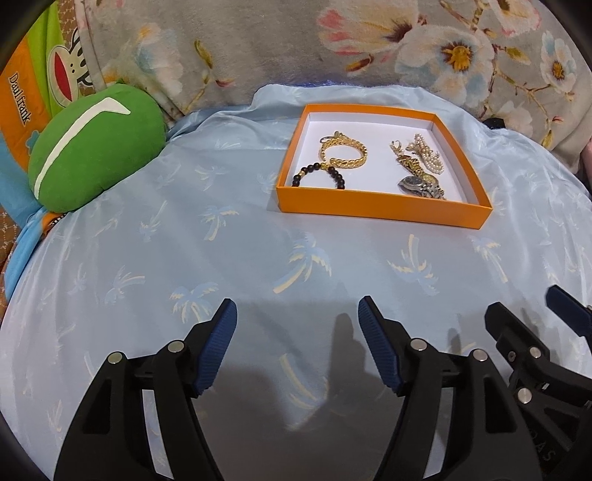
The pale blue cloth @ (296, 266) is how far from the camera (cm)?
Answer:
16.5 centimetres
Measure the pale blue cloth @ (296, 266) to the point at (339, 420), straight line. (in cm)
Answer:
10.9 centimetres
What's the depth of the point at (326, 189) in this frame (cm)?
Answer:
18.1 centimetres
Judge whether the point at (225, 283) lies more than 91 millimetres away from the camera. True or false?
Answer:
true
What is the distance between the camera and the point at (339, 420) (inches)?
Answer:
3.6 inches
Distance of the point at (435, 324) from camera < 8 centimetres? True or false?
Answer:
false
